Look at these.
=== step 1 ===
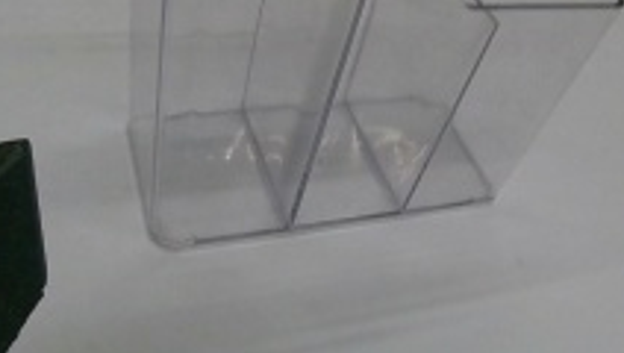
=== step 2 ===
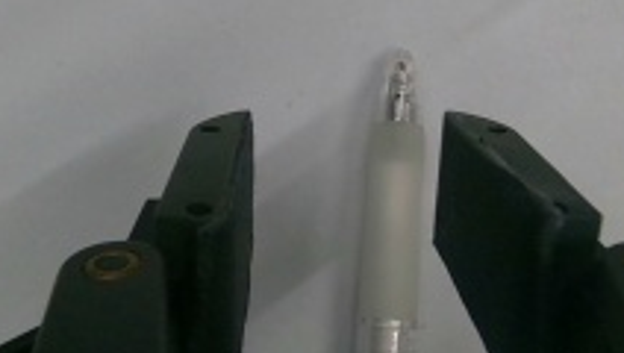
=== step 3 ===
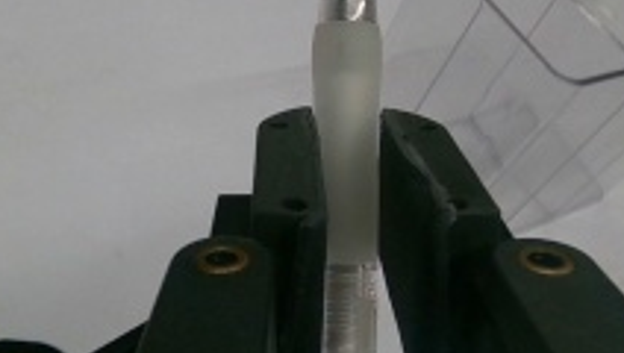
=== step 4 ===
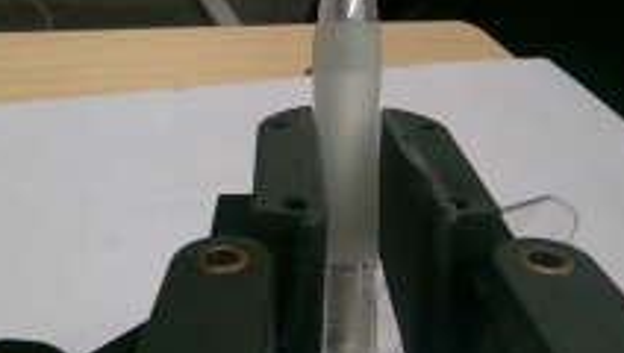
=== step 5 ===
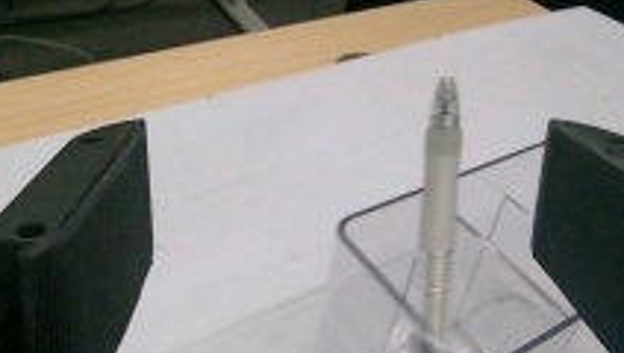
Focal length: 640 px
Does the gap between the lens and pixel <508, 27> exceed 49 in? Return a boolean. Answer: false
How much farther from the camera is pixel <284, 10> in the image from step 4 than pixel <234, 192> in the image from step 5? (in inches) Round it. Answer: 61 in
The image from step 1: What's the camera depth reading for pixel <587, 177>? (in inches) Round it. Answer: 10 in
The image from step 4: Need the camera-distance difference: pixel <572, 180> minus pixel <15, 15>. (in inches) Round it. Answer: -40 in
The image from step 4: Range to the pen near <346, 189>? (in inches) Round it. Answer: 4 in
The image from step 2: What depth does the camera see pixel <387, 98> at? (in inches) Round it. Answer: 6 in
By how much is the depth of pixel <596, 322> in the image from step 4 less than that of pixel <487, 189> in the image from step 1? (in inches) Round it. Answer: 6 in
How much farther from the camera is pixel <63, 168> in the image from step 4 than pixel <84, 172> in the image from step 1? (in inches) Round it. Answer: 5 in
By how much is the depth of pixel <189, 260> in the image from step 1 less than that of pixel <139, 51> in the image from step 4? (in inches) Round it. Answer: 11 in
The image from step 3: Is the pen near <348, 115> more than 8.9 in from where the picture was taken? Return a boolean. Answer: false
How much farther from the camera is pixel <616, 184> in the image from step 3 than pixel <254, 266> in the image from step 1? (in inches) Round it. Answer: 3 in
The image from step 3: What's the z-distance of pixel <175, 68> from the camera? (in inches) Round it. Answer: 10 in
